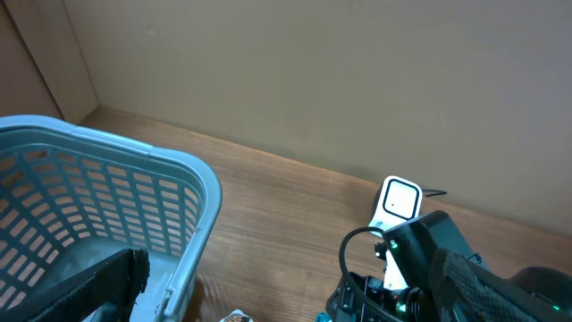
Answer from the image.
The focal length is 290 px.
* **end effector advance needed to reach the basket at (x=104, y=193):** 28.8 centimeters
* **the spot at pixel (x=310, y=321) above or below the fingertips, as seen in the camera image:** Below
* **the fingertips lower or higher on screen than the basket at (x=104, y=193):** Lower
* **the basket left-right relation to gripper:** Left
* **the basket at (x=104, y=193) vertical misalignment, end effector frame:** 15.6 centimeters down
